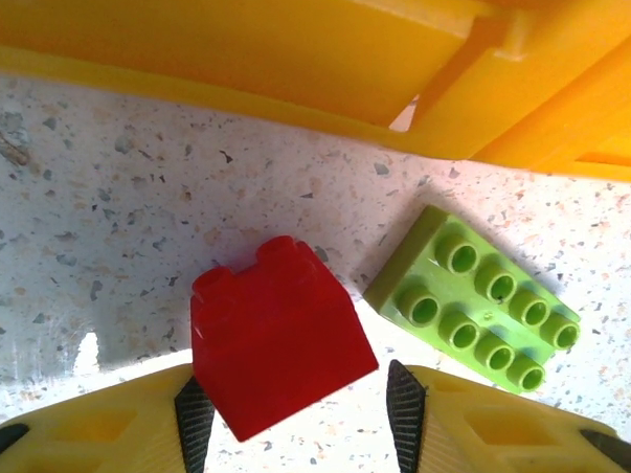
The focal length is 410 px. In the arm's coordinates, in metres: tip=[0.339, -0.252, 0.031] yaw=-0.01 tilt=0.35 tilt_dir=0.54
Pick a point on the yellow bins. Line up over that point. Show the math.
Yellow bins: pixel (223, 47)
Where the gripper would land: (281, 342)
Error right in the picture ≈ -0.016 m
Error up in the picture ≈ 0.068 m
Picture right, in the arm's axes = (cos(yaw), sin(yaw)) = (cos(-0.01), sin(-0.01)) = (1.000, -0.010)
Picture up, in the arm's axes = (-sin(yaw), cos(yaw)) = (0.010, 1.000)
Move = error right × picture right + error up × picture up = -0.016 × (1.000, -0.010) + 0.068 × (0.010, 1.000) = (-0.015, 0.068) m
Target = tip + move = (0.339, -0.252) + (-0.015, 0.068) = (0.324, -0.184) m
Distance to move = √((-0.015)² + 0.068²) = 0.070 m
Lined up already (within 0.02 m)? 0.070 ≥ 0.02, so no
